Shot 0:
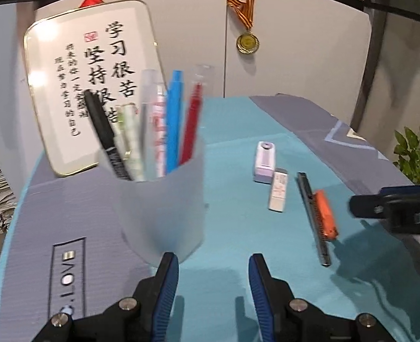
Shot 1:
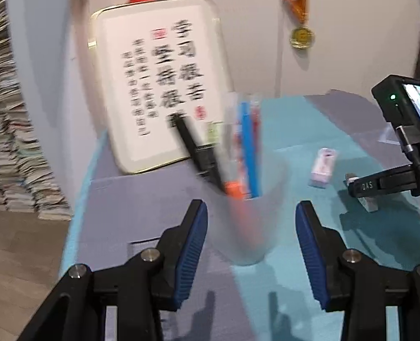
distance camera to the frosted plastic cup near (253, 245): 21.4 cm.
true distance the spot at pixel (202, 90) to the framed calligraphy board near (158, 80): 6.7 cm.
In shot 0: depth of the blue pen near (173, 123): 17.0 cm.
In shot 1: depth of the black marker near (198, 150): 19.7 cm.
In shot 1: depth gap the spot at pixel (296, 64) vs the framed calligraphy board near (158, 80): 31.0 cm.
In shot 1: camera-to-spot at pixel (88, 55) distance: 59.2 cm.
